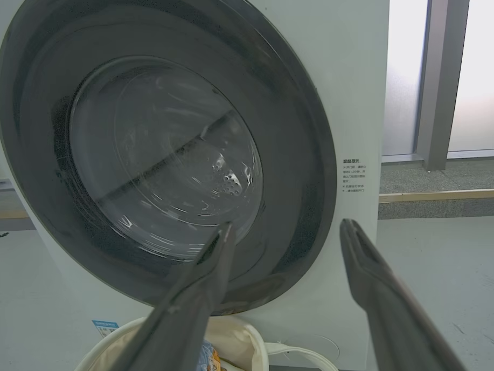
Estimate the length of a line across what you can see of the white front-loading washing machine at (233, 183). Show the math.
Actual size ~ 55.2 cm
Opposite edges: (14, 183), (378, 183)
Size in the image = 378 - 14 = 364 px
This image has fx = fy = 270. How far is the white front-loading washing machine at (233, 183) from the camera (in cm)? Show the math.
Distance = focal length * actual size / size in the image = 270 * 55.2 / 364 = 40.9 cm
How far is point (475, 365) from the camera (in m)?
0.548
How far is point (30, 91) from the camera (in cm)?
33.6
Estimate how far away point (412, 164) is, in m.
1.317
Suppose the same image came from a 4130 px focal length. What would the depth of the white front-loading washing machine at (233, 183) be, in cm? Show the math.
Distance = focal length * actual size / size in the image = 4130 * 55.2 / 364 = 626.3 cm
